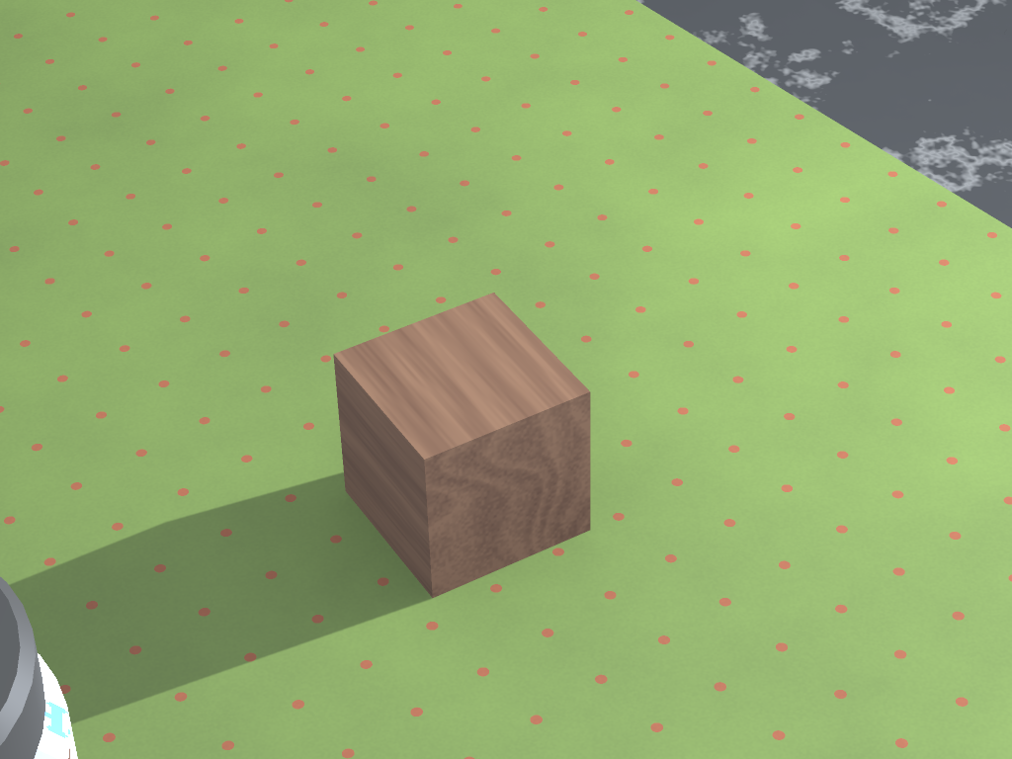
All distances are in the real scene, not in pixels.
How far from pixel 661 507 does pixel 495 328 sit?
5.4 cm

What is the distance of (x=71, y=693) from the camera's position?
1.649 feet

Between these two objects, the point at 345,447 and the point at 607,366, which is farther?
the point at 607,366

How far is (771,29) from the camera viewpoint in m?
2.080

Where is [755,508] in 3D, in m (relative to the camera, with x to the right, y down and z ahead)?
(0.053, 0.028, 0.539)

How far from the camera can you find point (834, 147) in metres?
0.640

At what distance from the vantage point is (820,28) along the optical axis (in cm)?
207.9

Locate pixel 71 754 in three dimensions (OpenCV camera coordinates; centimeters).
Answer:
(-6.7, 5.8, 39.0)

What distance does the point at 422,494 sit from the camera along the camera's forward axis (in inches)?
19.83

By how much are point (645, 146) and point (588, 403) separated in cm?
14.7

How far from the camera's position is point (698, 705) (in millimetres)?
496

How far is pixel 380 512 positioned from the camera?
53.0 cm

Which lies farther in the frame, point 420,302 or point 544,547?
point 420,302

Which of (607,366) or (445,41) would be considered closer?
(607,366)

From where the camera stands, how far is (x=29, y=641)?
1.244 feet

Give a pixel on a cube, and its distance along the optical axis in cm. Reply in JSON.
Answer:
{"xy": [464, 443], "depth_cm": 49.9}

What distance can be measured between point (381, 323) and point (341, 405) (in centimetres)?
6.5
